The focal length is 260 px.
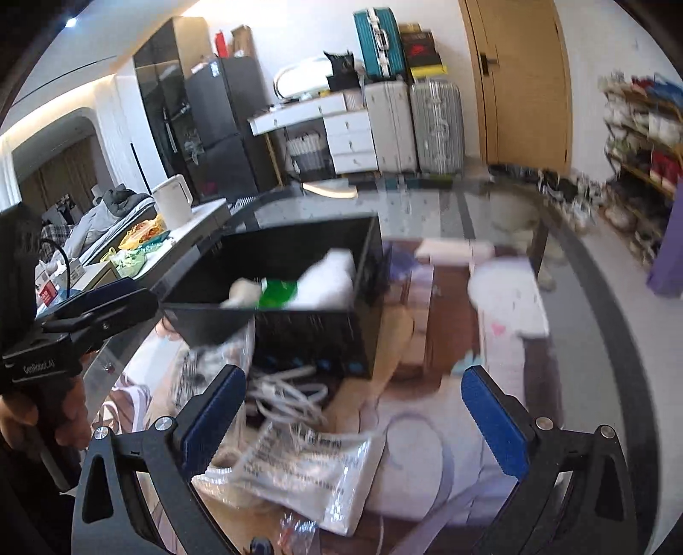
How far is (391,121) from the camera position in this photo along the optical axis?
162.6cm

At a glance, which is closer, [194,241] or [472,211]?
[472,211]

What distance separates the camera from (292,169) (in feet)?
7.691

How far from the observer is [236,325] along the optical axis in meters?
0.180

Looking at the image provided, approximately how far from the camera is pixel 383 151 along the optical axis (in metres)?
1.789

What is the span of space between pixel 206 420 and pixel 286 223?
0.733ft

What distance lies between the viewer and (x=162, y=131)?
2.012 meters

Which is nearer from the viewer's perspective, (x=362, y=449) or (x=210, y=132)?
(x=362, y=449)

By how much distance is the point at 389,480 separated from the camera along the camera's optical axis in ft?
0.444

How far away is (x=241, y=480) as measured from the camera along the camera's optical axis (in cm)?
12.1

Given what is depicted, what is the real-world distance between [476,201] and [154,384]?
60.7 centimetres

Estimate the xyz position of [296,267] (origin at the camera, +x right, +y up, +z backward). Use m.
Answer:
(-0.063, 0.031, -0.283)

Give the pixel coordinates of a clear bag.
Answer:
[307, 469]

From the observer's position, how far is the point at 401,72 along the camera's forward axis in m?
1.397

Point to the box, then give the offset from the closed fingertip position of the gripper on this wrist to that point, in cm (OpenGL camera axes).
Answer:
[307,337], offset (-3.3, 0.8, -4.3)

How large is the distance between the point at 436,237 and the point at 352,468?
12.82 inches

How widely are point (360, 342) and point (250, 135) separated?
2574 mm

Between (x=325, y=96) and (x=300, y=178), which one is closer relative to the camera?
(x=325, y=96)

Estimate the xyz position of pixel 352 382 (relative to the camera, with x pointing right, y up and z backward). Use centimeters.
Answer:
(-0.1, -6.8, -19.8)
